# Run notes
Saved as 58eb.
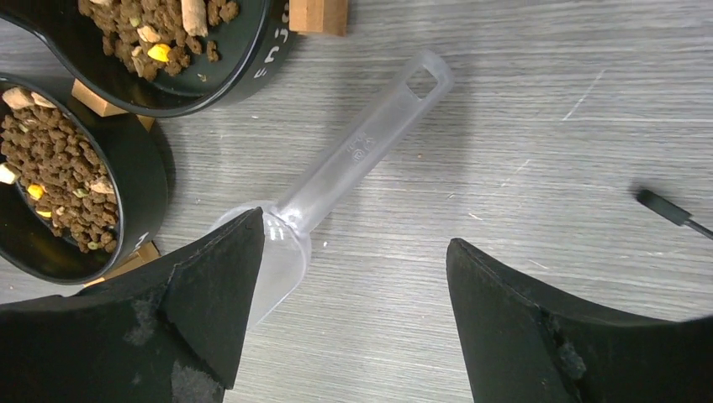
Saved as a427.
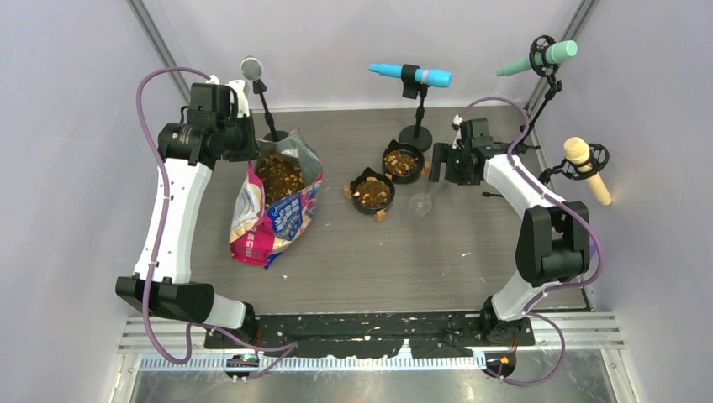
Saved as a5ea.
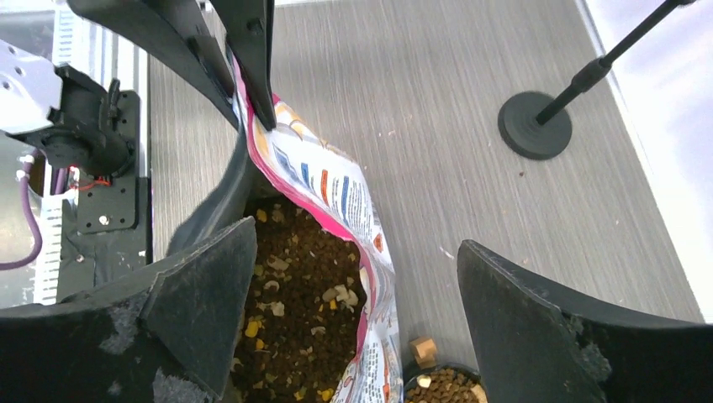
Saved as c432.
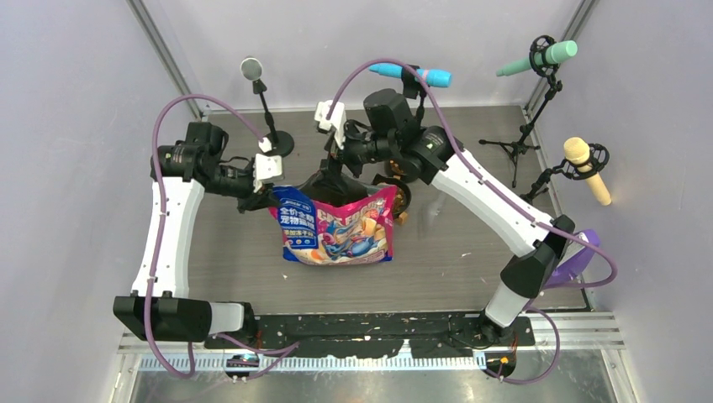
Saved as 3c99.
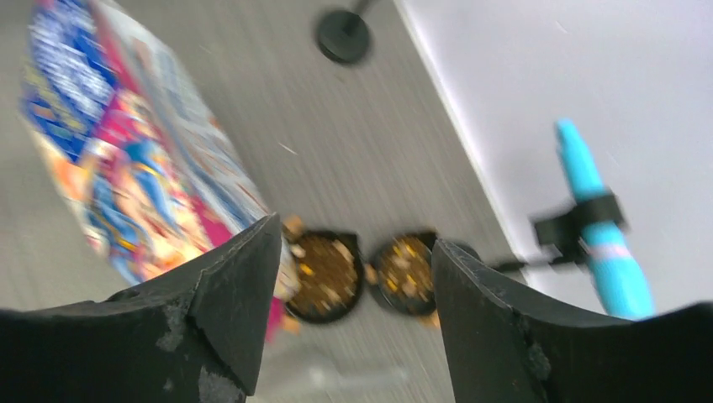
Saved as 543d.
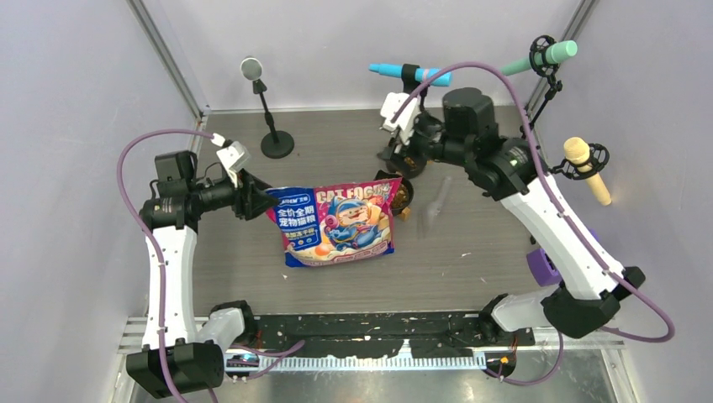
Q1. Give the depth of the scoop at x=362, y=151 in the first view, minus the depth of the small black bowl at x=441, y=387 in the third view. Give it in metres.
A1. -0.207 metres.

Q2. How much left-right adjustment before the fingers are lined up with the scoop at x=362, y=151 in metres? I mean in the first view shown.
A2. 0.005 metres right.

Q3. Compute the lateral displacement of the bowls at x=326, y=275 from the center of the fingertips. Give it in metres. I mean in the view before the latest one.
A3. 0.041 metres left.

